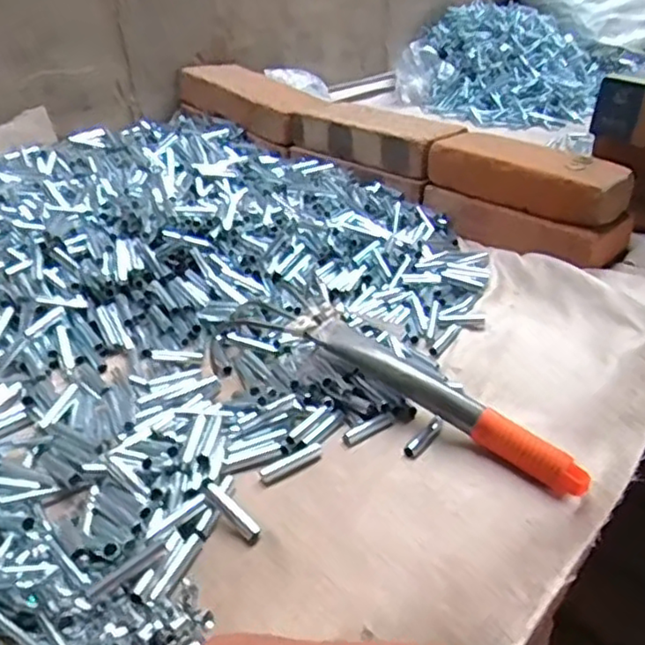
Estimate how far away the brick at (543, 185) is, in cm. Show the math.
Edge pixels: (428, 152), (630, 202)
Actual span ≈ 24.8 cm
Span in the image = √((630 - 428)² + (202 - 152)²) = 208 px
Focal length ≈ 660 px
Distance from the camera = focal length · actual span / span in the image = 660 · 24.8 / 208 = 78.7 cm
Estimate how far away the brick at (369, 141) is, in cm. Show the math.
Edge pixels: (295, 144), (464, 129)
Actual span ≈ 23.4 cm
Span in the image = √((464 - 295)² + (144 - 129)²) = 170 px
Distance from the camera = focal length · actual span / span in the image = 660 · 23.4 / 170 = 90.8 cm
